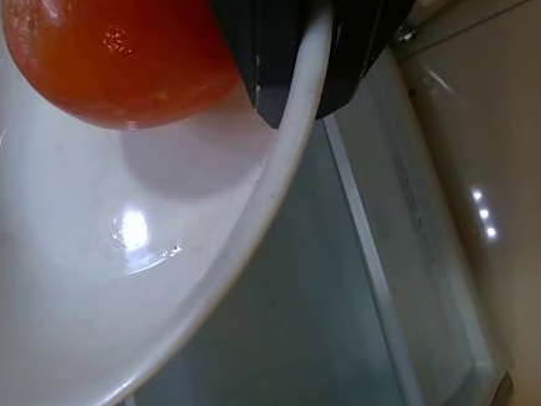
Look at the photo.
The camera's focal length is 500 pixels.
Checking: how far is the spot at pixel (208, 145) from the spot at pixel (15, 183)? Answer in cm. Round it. 8 centimetres
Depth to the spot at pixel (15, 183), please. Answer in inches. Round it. 6 inches
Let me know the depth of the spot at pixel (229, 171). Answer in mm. 124 millimetres
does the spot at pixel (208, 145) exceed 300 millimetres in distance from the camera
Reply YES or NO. NO
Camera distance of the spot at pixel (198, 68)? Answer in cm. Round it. 10 centimetres
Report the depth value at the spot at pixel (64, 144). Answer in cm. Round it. 16 centimetres
